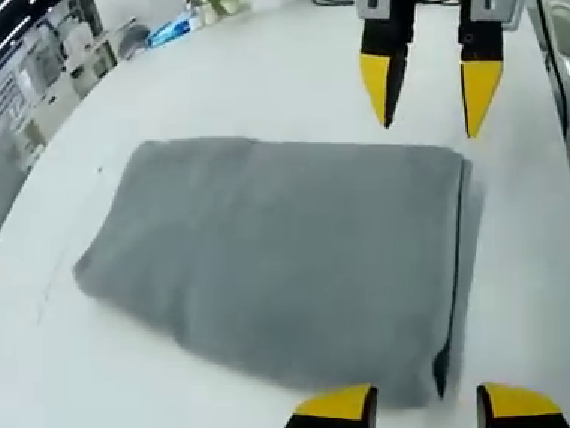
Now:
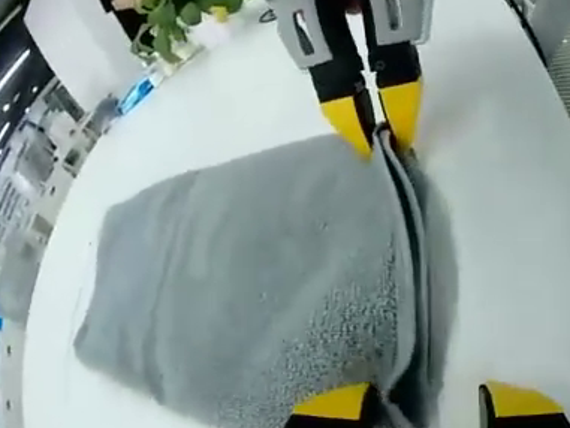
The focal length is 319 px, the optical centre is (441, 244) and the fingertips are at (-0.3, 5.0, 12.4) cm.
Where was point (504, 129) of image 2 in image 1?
[515, 171]
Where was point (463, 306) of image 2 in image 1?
[470, 312]
